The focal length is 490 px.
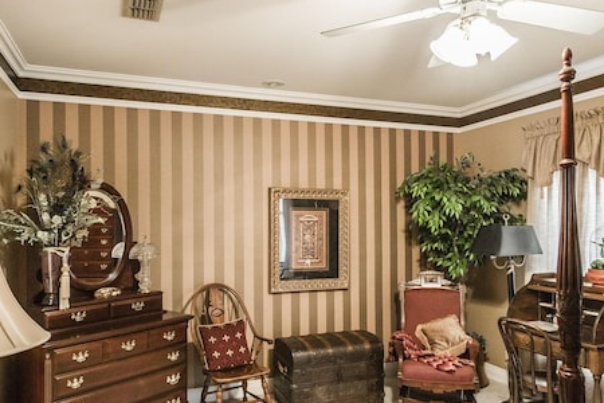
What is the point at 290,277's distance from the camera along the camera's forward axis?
453 centimetres

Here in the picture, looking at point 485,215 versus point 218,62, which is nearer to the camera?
point 218,62

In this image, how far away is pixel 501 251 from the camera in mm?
3831

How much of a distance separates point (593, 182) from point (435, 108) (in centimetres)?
176

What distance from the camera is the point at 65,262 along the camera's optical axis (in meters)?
3.15

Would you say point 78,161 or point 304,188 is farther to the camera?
point 304,188

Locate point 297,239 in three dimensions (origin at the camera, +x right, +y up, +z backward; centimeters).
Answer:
(-4, -35, -456)

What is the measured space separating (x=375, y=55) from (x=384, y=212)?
1.89m

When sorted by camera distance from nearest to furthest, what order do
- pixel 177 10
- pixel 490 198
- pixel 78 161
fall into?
pixel 177 10 < pixel 78 161 < pixel 490 198

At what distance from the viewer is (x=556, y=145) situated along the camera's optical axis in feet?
13.3

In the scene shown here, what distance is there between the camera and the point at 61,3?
107 inches

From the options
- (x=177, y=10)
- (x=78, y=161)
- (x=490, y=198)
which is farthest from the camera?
(x=490, y=198)

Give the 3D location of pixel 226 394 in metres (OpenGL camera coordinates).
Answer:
(-0.65, -1.65, -4.23)

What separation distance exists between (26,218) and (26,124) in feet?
3.55

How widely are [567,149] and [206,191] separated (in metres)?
3.03

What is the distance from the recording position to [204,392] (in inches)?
153

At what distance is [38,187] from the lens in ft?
10.9

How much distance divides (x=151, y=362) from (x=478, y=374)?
2.70 metres

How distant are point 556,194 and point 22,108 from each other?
14.3 feet

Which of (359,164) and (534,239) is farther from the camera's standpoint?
(359,164)

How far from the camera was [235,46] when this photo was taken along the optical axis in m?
3.33

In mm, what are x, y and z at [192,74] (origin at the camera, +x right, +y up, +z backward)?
(-869, 1008, -3965)

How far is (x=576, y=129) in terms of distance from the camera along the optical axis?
3844mm
